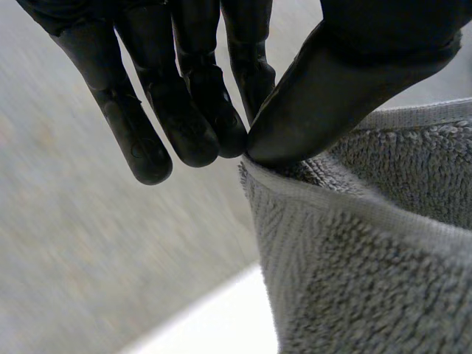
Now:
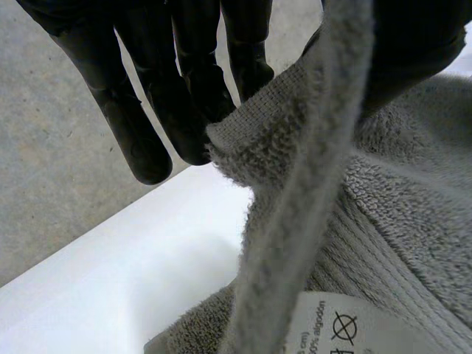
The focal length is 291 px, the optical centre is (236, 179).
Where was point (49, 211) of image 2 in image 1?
[80, 339]
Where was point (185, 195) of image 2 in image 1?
[208, 335]
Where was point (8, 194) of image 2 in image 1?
[48, 323]
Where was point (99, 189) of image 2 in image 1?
[128, 317]
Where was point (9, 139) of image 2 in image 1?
[60, 273]
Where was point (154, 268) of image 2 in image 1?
out of view
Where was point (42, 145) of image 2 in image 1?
[85, 277]
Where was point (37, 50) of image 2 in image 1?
[96, 197]
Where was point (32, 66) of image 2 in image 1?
[89, 209]
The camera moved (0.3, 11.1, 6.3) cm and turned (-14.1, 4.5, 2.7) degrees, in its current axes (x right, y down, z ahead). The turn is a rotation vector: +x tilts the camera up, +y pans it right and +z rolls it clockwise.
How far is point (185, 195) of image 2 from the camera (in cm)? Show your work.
Match in image 1: (208, 335)
Lens distortion: small
Without the rotation = (208, 335) rotated by (14.1, -4.5, -2.7) degrees = (193, 255)
Shift in y = 255 - 195 = 60 px
Pixels from centre = 255 - 179 = 76 px
Depth = (focal length * move down - pixels from centre * move ahead) / shift = (291 * 11.1 - 76 * 6.3) / 60 = (3230.1 - 478.8) / 60 = 2751.3 / 60 = 45.9 cm
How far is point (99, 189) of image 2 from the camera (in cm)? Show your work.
Match in image 1: (128, 317)
Lens distortion: small
Without the rotation = (128, 317) rotated by (14.1, -4.5, -2.7) degrees = (116, 245)
Shift in y = 245 - 189 = 56 px
Pixels from centre = 245 - 179 = 66 px
Depth = (focal length * move down - pixels from centre * move ahead) / shift = (291 * 11.1 - 66 * 6.3) / 56 = (3230.1 - 415.8) / 56 = 2814.3 / 56 = 50.3 cm
